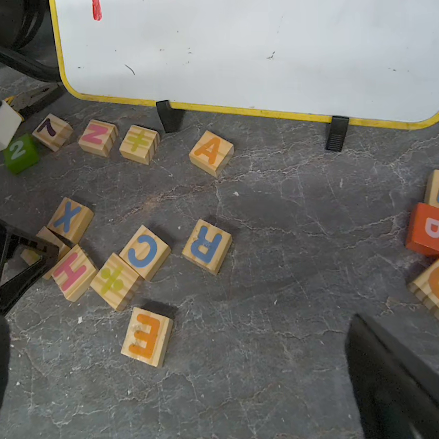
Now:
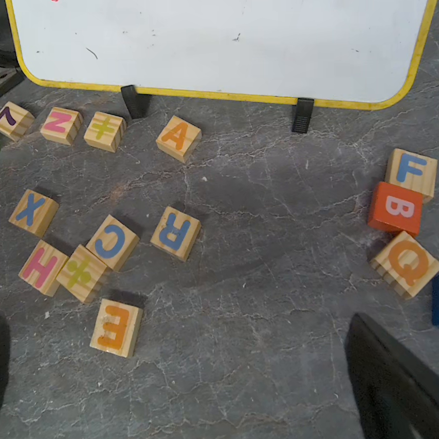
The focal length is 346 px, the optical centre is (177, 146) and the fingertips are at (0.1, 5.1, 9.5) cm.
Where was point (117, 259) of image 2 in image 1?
[149, 269]
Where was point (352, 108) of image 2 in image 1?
[388, 127]
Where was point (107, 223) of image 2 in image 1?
[139, 233]
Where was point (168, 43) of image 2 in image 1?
[203, 61]
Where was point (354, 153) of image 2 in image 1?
[391, 173]
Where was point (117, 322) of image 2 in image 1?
[148, 331]
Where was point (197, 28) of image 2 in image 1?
[232, 46]
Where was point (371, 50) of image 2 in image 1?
[409, 69]
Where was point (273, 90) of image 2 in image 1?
[306, 108]
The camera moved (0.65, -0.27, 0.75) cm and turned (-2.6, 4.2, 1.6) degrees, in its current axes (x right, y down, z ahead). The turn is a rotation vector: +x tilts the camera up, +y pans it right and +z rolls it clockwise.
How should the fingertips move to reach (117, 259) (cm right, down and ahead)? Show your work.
Match in image 1: (149, 269)
Lens distortion: small
Corrected for the turn = (149, 269) rotated by (2.6, -4.2, -1.6) degrees = (127, 254)
Shift in x = 127 - 117 = 10 px
Pixels from centre = 127 - 177 = -50 px
Depth = (focal length × move right - pixels from centre × move ahead) / shift = (346 × 0.65 - (-50) × 0.75) / 10 = (224.9 - (-37.5)) / 10 = 262.4 / 10 = 26.2 cm
Right of the camera ≈ -4.6 cm
Down from the camera ≈ 8.0 cm
From the fingertips = (right, down, depth) - fingertips = (-4.6, 8.0, 26.2) - (0.1, 5.1, 9.5) = (-4.7, 2.9, 16.7) cm
Is that point where the fingertips would close? no
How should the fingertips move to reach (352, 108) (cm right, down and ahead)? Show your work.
Match in image 1: (388, 127)
Lens distortion: small
Corrected for the turn = (388, 127) rotated by (2.6, -4.2, -1.6) degrees = (355, 107)
Shift in x = 355 - 352 = 3 px, too small to triangulate
Depth by eye ≈ 29.6 cm
Right of the camera ≈ 15.0 cm
Down from the camera ≈ -3.0 cm
From the fingertips = (right, down, depth) - fingertips = (15.0, -3.0, 29.6) - (0.1, 5.1, 9.5) = (14.9, -8.1, 20.1) cm
Is that point where the fingertips would close? no
